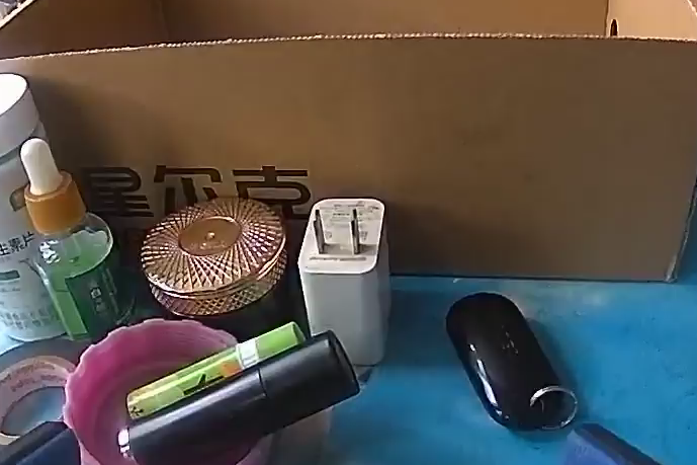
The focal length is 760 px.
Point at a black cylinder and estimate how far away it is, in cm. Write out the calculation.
Pixel: (186, 441)
Edges: (225, 381), (254, 443)
Span in pixels = sqrt((254 - 225)^2 + (443 - 381)^2) = 68 px
Real span: about 2.2 cm
Distance = focal length * real span / span in pixels = 760 * 2.2 / 68 = 24.6 cm
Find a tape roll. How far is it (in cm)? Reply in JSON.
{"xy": [1, 404], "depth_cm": 28.7}
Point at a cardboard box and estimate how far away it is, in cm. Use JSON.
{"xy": [496, 66], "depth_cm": 25.4}
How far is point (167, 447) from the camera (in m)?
0.238
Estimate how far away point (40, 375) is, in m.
0.296
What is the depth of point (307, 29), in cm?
48.6
